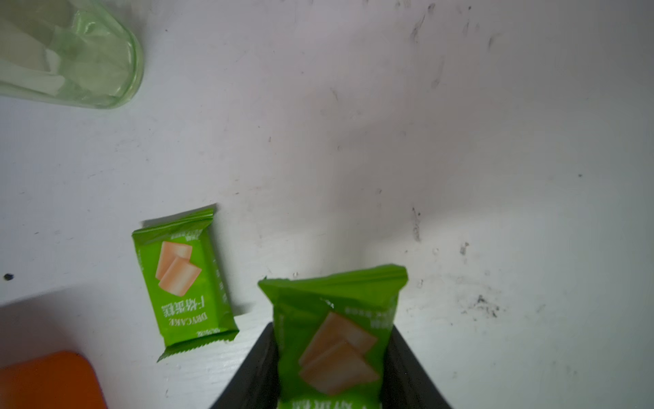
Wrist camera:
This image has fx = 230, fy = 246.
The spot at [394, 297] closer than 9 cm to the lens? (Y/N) Y.
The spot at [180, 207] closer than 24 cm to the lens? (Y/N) Y.
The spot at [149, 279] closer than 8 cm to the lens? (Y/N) N.
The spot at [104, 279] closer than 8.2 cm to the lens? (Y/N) N.
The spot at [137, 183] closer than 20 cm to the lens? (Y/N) Y.
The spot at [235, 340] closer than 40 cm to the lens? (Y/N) Y.
